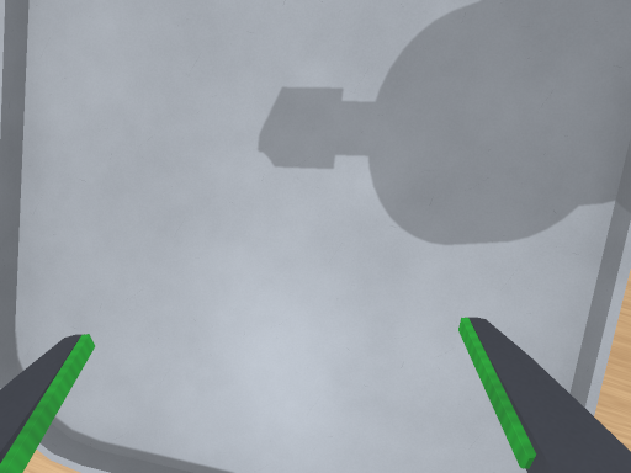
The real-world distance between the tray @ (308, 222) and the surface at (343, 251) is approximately 0.021 metres.
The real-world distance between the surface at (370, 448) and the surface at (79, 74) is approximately 0.231 metres.
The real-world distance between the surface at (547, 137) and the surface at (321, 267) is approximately 0.112 metres.
